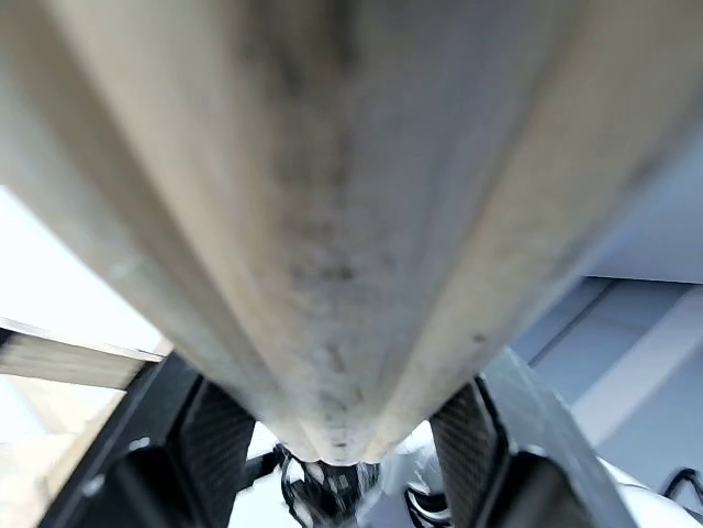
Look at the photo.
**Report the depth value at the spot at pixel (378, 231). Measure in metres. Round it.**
0.04 metres

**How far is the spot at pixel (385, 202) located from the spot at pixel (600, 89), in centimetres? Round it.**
2 centimetres

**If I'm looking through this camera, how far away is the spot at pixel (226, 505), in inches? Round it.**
3 inches

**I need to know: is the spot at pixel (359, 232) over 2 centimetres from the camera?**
yes

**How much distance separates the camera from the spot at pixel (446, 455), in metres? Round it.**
0.07 metres

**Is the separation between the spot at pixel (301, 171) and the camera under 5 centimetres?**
yes

